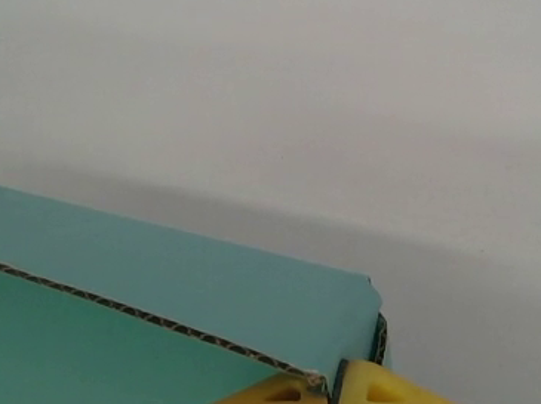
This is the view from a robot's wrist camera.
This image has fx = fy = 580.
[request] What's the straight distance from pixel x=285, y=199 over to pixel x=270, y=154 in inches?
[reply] Best guess: 1.1 inches.
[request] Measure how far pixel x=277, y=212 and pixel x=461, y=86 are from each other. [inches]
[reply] approx 4.5 inches
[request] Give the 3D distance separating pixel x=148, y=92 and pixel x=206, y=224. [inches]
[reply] My estimate is 4.1 inches.
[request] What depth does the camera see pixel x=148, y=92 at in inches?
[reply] Roughly 12.8 inches.
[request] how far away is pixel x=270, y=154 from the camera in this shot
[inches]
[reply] Roughly 11.0 inches from the viewpoint.
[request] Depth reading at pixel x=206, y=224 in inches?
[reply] 10.3 inches or so.
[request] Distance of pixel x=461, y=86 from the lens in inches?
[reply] It's roughly 11.0 inches from the lens.
